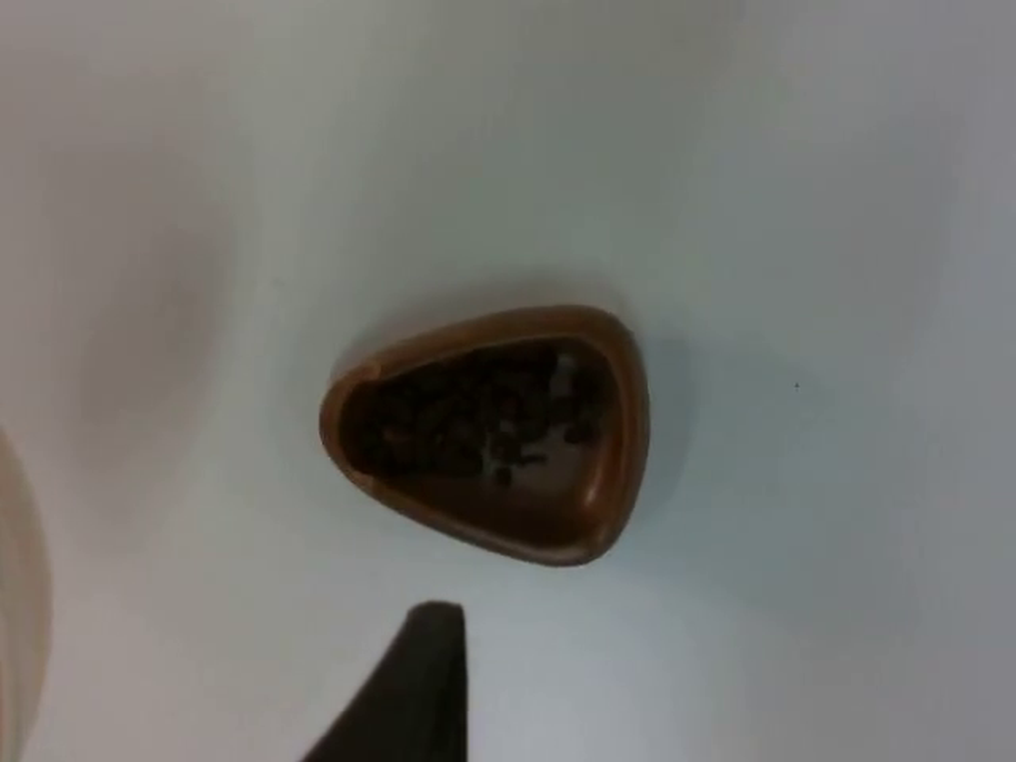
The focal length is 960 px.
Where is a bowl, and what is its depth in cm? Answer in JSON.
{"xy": [562, 515], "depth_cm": 28.9}
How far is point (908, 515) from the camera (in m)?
0.298
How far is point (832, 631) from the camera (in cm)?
30.2
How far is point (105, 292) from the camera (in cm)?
29.8
